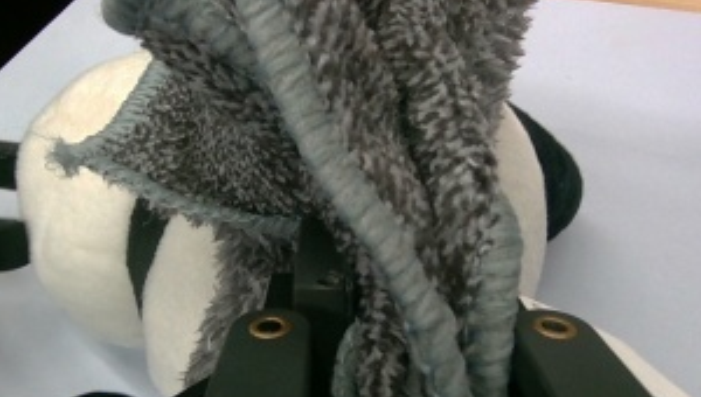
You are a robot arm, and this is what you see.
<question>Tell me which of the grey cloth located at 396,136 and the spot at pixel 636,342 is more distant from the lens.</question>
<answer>spot at pixel 636,342</answer>
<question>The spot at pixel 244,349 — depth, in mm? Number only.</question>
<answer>68</answer>
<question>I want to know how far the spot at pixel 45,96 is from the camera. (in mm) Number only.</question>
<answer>437</answer>
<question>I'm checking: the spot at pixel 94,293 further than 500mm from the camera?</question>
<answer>No</answer>
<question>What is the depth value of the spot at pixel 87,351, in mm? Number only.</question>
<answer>274</answer>
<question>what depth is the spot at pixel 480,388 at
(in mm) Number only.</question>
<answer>71</answer>
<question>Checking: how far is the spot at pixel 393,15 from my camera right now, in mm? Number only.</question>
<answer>85</answer>
